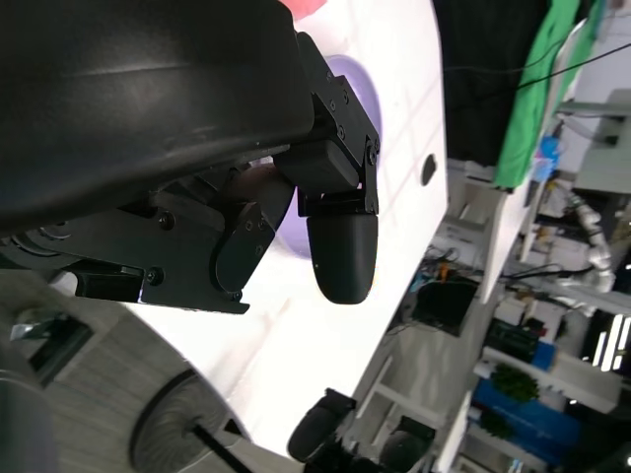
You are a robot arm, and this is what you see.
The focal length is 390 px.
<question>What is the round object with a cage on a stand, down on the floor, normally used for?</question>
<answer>Blowing air to cool people</answer>
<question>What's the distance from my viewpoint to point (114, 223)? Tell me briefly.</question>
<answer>Close to 7.5 cm.</answer>
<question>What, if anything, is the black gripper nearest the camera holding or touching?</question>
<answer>It doesn't appear to be holding anything, though its fingers hide part of a purple object on the table.</answer>
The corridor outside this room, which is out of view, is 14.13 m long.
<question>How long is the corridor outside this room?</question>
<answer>The corridor outside this room is 14.13 m long.</answer>
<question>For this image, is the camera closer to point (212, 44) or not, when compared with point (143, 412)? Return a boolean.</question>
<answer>true</answer>
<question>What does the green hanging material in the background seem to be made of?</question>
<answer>Fabric</answer>
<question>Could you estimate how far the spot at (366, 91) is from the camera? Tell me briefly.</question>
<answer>Maybe 41.2 cm.</answer>
